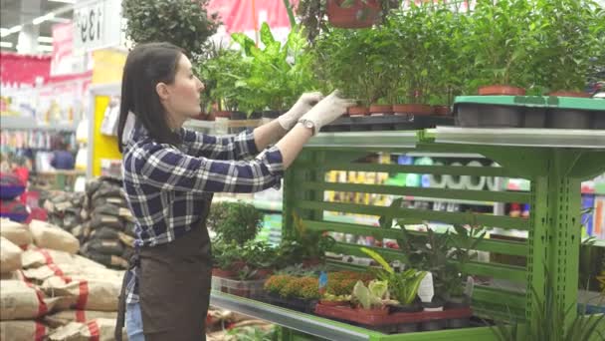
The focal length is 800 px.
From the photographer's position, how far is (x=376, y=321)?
2.25 m

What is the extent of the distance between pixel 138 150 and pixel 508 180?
4.20m

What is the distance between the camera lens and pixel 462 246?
2.71m

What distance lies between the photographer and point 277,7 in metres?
5.87

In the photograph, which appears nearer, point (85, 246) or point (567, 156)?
point (567, 156)

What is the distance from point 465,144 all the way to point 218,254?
4.49 feet

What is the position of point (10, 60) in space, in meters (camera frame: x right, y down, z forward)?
(-5.05, -1.90, 13.88)

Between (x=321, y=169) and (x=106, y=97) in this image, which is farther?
(x=106, y=97)

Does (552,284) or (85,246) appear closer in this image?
(552,284)

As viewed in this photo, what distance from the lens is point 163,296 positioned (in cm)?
245

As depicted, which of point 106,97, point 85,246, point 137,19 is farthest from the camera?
point 106,97

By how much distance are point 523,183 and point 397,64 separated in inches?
139

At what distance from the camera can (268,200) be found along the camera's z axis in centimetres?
733

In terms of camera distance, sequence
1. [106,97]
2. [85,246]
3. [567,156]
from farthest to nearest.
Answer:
[106,97] → [85,246] → [567,156]

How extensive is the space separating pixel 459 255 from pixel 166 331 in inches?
38.1

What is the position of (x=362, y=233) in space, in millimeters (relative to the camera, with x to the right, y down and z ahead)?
(246, 258, 3281)

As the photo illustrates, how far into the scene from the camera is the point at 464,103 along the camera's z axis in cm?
211

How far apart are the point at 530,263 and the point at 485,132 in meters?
0.62

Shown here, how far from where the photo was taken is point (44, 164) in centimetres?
1288

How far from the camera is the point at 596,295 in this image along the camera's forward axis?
8.86 feet

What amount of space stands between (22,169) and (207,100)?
20.6 ft

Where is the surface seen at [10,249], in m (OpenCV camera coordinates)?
(-1.80, 0.49, 4.95)

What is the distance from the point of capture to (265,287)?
2.84 metres
